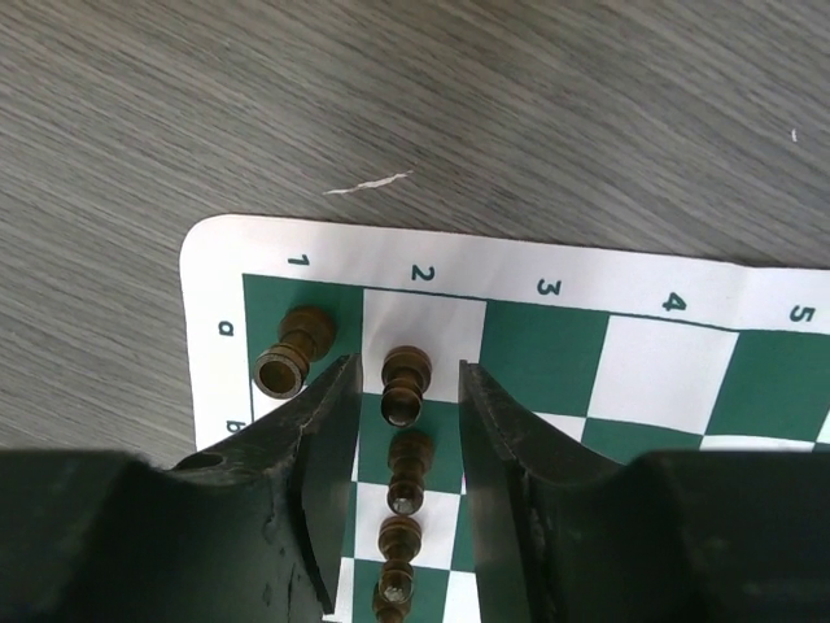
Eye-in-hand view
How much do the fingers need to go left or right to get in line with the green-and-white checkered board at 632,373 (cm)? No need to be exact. 7 centimeters to the right, roughly.
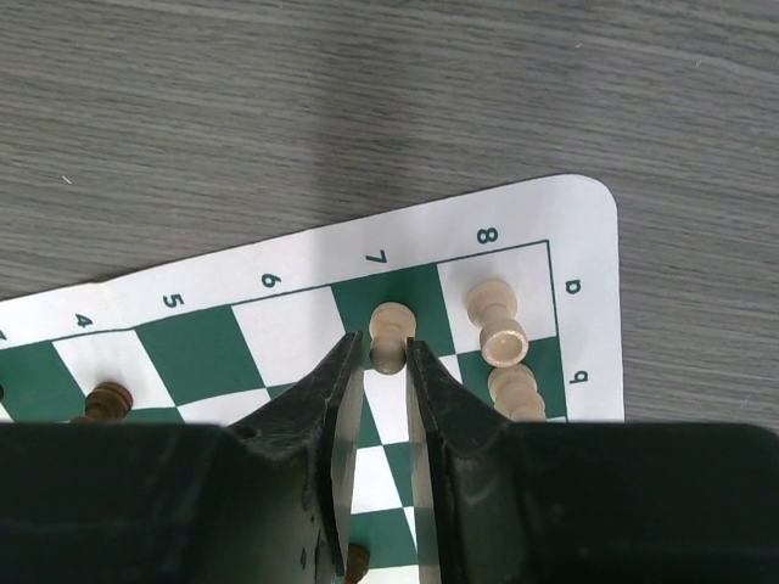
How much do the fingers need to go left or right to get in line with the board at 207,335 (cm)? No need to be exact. 6 centimeters to the left, roughly.
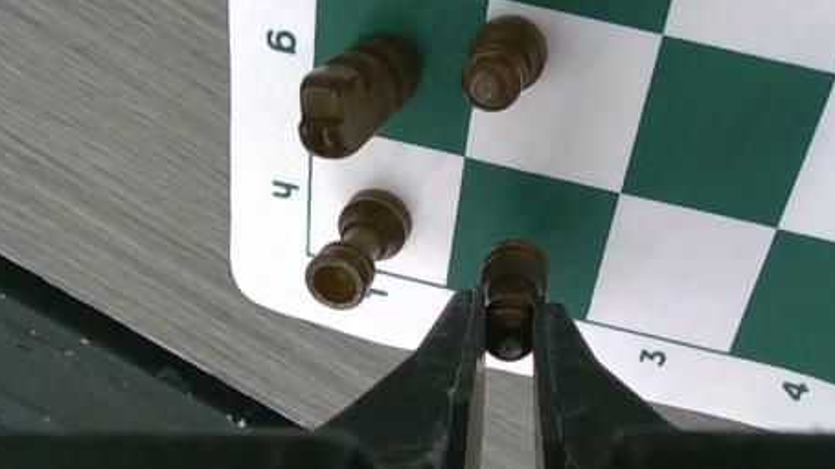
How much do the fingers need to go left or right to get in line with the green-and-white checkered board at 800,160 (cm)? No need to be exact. 6 centimeters to the right, roughly.
